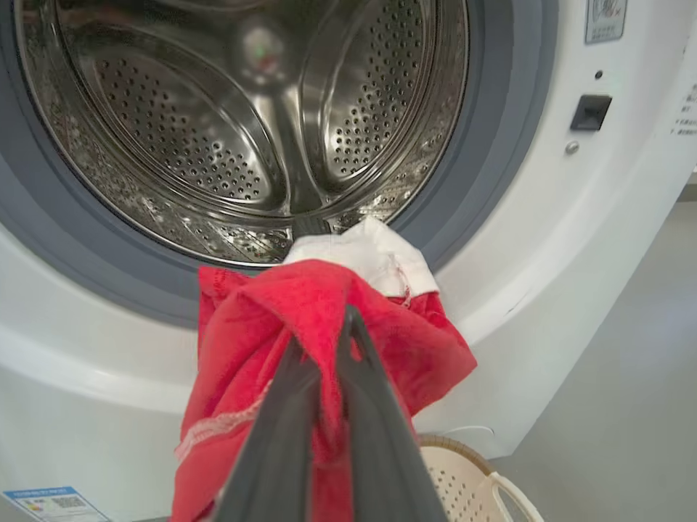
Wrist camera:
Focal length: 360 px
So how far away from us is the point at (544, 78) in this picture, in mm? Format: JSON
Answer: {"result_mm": 194}
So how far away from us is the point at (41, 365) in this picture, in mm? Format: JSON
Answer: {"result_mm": 237}
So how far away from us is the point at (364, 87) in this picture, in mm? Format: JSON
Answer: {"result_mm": 465}
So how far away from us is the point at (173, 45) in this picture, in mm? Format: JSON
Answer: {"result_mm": 396}
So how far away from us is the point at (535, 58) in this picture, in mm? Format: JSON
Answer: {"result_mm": 185}
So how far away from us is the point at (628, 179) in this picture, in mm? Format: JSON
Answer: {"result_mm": 231}
